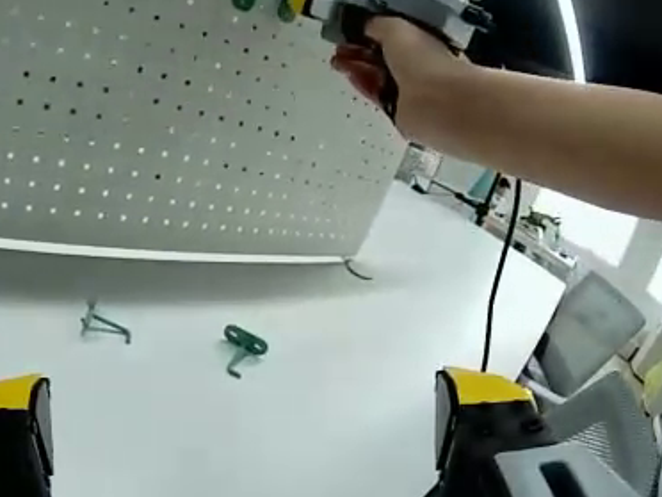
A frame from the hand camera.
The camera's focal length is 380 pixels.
Along the camera's viewing axis, the surface at <185, 48> is 29.8 centimetres out.
Of the surface at <136, 366> and the surface at <342, 417>, the camera is closer to the surface at <136, 366>.
Measured from the camera, the farther of the surface at <212, 481> and the surface at <413, 403> is the surface at <413, 403>.
Looking through the camera, the surface at <322, 139> is about 47.9 centimetres away.
From the viewpoint of this photo, the surface at <298, 448> is 26.9 centimetres away.
